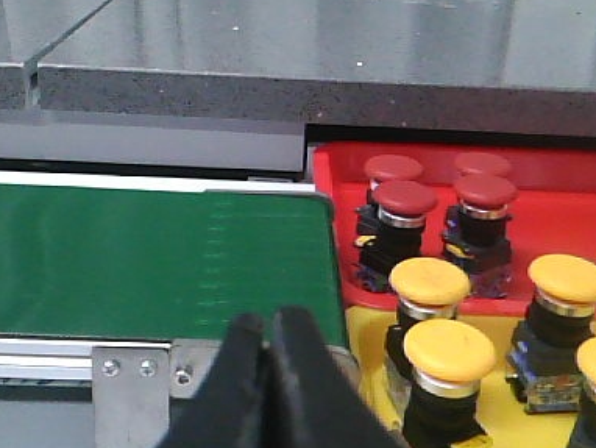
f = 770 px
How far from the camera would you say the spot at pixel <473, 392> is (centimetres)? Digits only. 32.7
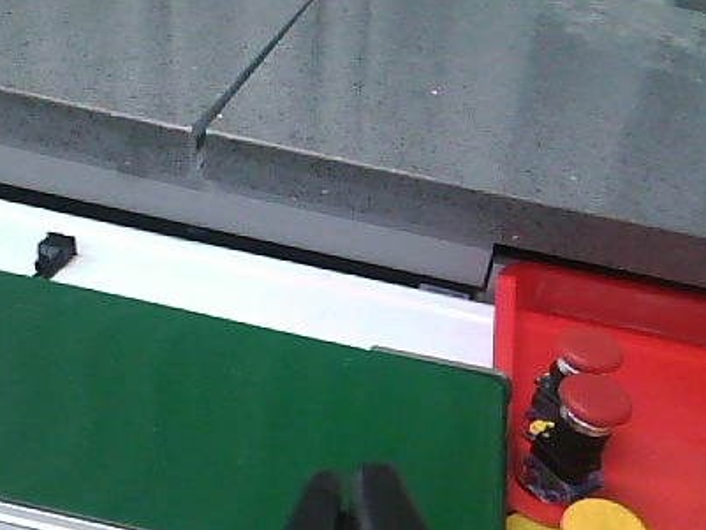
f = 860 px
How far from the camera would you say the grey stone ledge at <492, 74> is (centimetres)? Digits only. 79.0
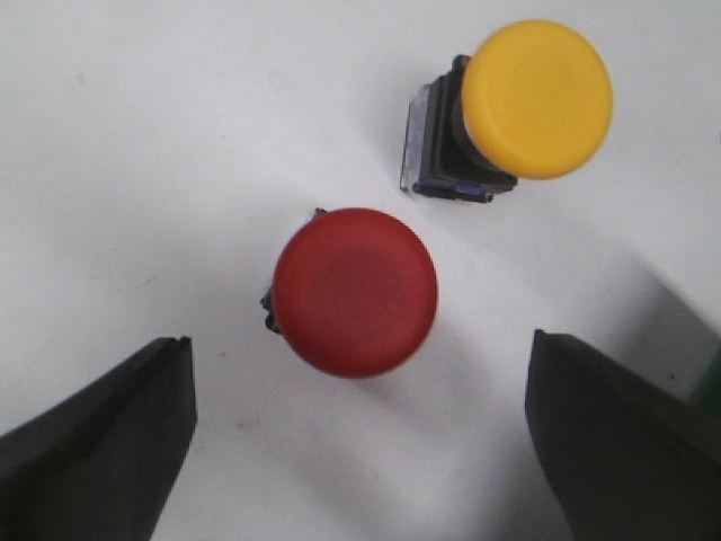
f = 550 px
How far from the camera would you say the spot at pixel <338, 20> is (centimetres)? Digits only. 20.1
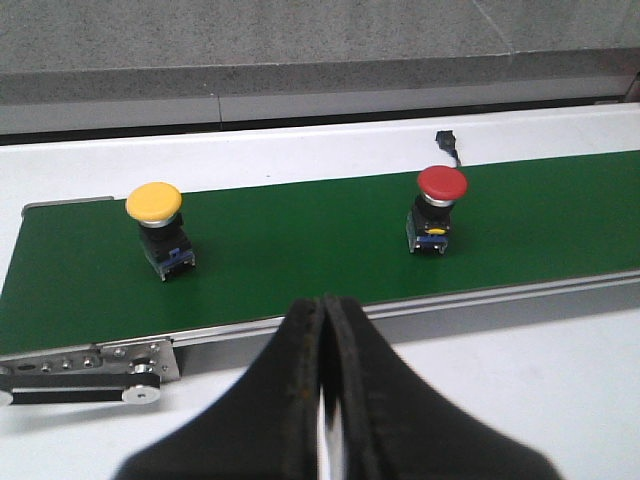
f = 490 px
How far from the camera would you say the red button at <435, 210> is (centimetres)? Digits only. 38.2
